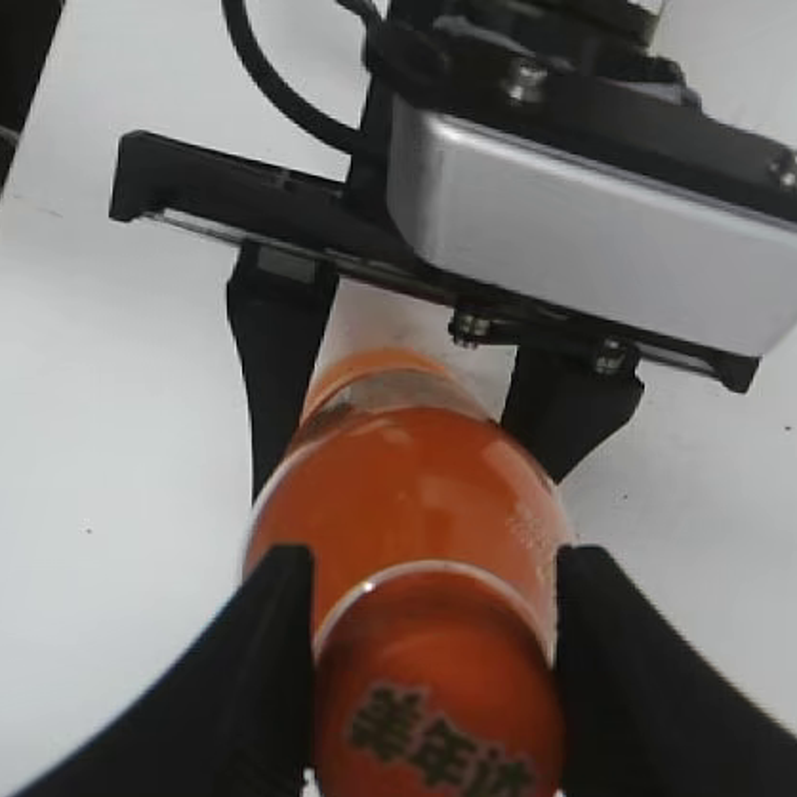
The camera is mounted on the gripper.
Operator: Which gripper-frame move puts the fingers right at the orange cap near <437, 748> in inches?
Robot: 0.0 in left, 0.1 in down, 0.8 in back.
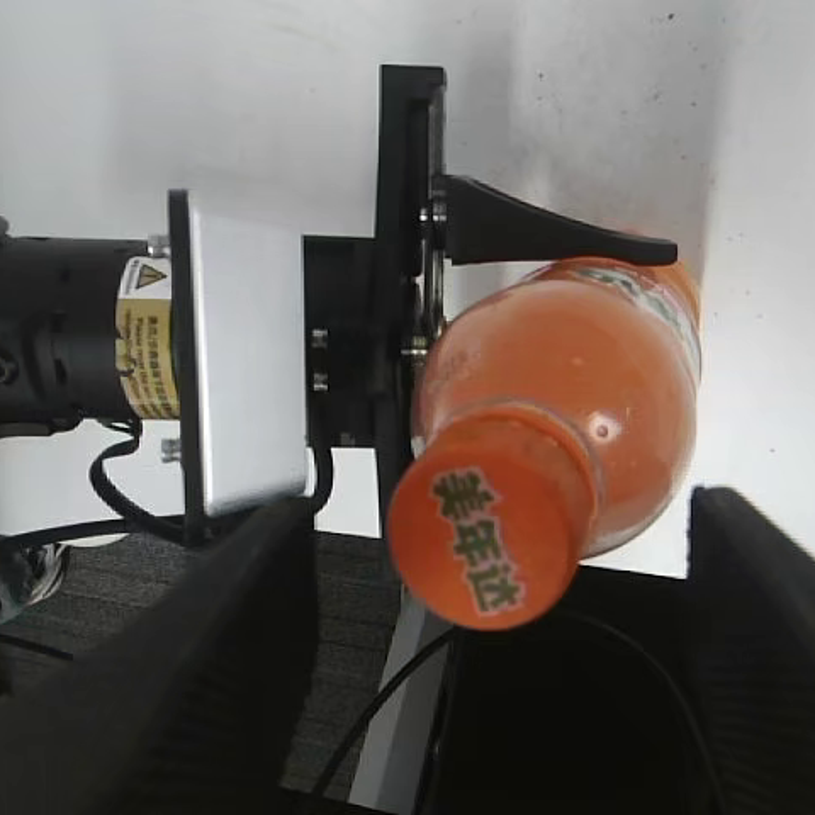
Operator: Which gripper-frame move puts the fingers right at the orange cap in inches?
Robot: 0.1 in left, 0.1 in up, 0.2 in forward.
